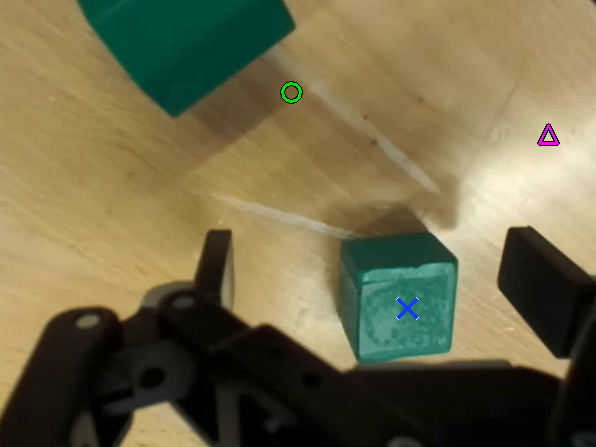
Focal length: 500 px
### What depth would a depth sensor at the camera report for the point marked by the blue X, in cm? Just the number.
16.5

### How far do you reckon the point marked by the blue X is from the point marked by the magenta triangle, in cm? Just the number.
7.5

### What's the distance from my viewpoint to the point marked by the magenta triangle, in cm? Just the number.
17.0

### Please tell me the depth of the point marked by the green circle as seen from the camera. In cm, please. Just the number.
16.0

